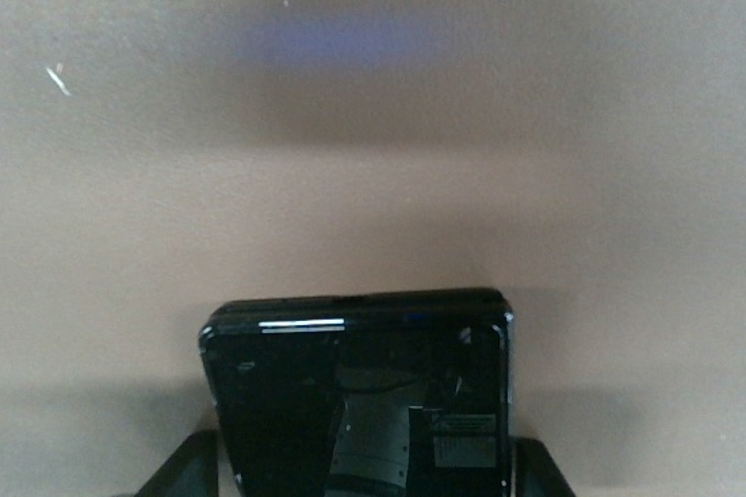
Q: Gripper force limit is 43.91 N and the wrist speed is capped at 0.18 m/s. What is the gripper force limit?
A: The gripper force limit is 43.91 N.
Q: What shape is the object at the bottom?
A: It looks roughly rectangular with rounded corners.
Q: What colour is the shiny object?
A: The shiny object is black.
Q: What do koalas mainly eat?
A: Eucalyptus leaves
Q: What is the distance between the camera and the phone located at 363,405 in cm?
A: about 12 cm
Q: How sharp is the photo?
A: The photo is a bit soft and grainy.
